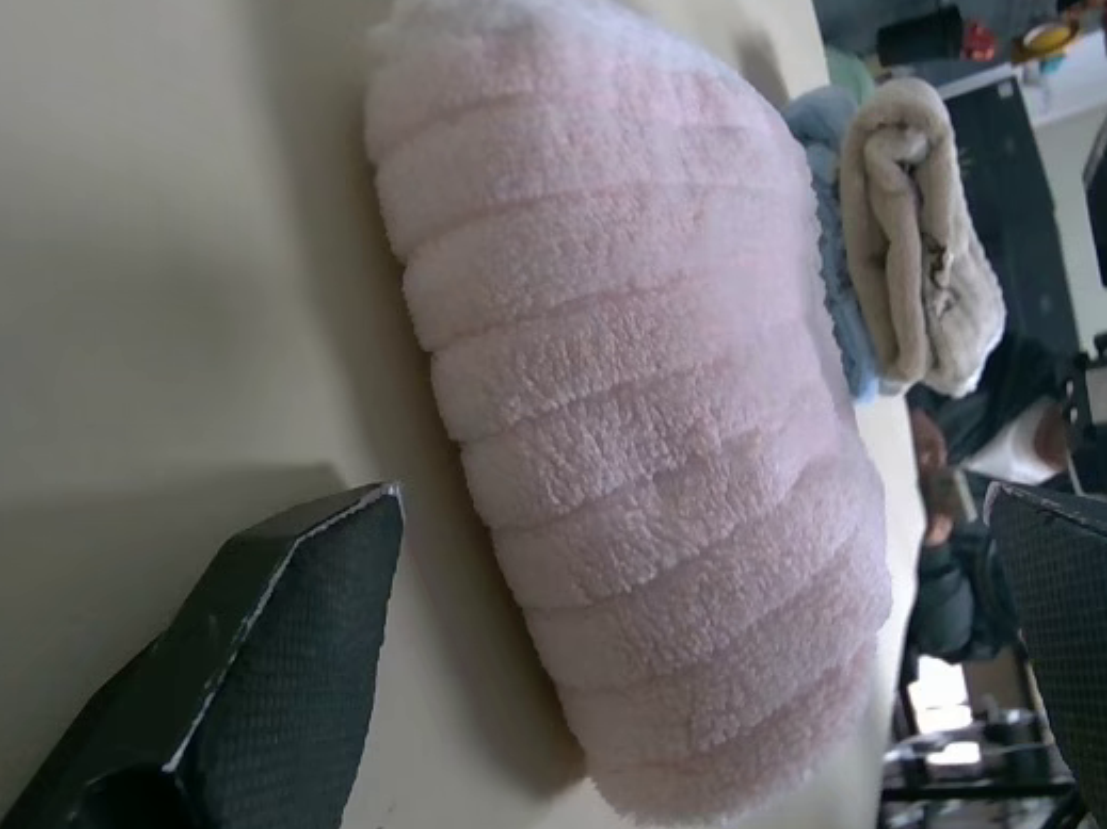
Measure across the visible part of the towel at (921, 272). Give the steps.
Actual span ≈ 14.8 cm
Endpoints: (870, 98), (958, 394)
Span in pixels = sqrt((958 - 870)^2 + (394 - 98)^2) = 309 px
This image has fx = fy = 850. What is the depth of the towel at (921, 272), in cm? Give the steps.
Depth = focal length * actual span / span in pixels = 850 * 14.8 / 309 = 40.7 cm
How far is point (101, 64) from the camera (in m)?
0.08
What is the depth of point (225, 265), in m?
0.09
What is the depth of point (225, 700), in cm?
6.1
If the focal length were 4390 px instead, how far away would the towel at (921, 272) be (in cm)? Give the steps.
Depth = focal length * actual span / span in pixels = 4390 * 14.8 / 309 = 210.3 cm
